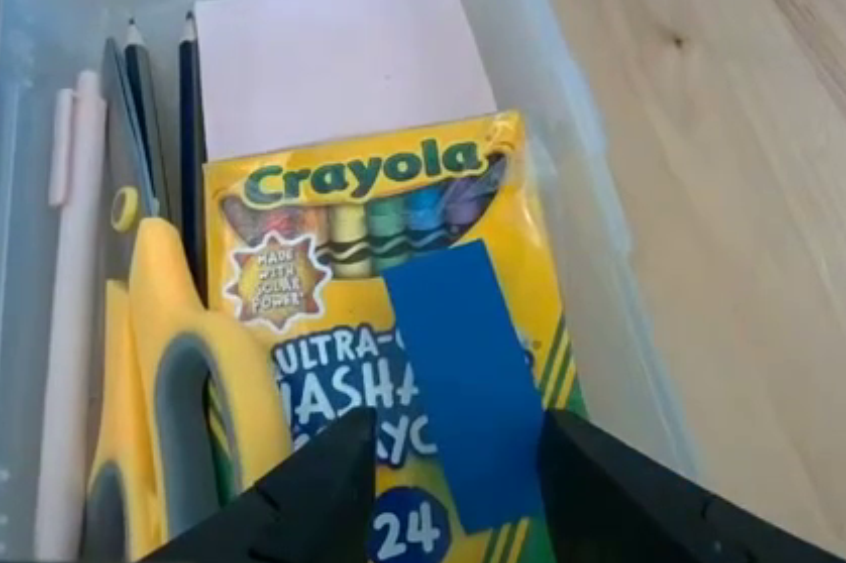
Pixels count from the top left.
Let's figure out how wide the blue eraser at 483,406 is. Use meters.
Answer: 0.019 m
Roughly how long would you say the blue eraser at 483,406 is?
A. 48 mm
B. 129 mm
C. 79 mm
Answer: A.
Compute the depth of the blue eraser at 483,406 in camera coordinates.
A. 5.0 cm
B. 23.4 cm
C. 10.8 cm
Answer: C.
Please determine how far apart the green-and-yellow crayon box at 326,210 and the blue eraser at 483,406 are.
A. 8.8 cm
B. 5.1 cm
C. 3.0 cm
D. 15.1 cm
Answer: B.
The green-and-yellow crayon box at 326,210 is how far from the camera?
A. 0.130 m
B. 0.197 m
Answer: A.
